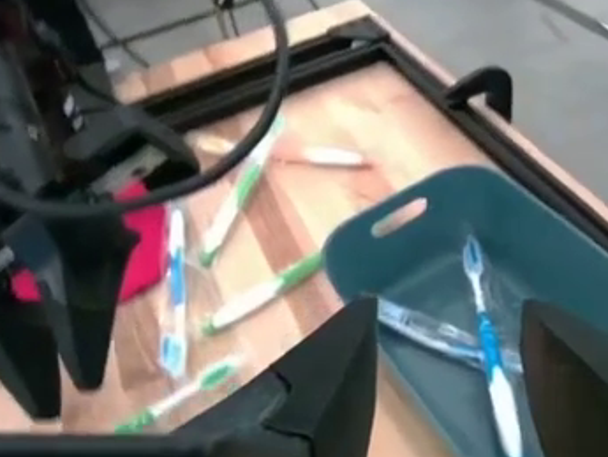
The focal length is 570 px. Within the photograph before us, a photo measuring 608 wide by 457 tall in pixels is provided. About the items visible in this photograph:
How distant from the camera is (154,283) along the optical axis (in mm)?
504

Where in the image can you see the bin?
[511, 313]

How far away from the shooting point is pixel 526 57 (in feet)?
6.959

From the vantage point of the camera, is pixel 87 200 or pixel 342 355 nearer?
pixel 342 355

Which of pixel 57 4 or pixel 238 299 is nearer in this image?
pixel 238 299

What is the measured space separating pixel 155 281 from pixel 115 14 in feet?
9.801

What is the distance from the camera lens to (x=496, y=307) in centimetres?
39.4

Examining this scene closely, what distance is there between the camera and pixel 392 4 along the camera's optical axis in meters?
2.623

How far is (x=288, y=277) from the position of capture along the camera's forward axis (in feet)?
1.539

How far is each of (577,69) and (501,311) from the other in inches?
76.69

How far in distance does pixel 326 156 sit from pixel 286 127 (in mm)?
80

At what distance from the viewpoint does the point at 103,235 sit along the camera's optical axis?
0.943 ft

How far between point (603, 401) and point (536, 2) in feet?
8.959

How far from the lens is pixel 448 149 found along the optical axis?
54.5 cm

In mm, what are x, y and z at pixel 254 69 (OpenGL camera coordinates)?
(-56, 188, -693)

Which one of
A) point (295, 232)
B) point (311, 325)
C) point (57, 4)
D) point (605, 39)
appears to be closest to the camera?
point (311, 325)

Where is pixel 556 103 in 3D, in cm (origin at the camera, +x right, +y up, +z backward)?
(88.3, 44.2, -189.6)

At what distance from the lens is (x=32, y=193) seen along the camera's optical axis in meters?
0.270
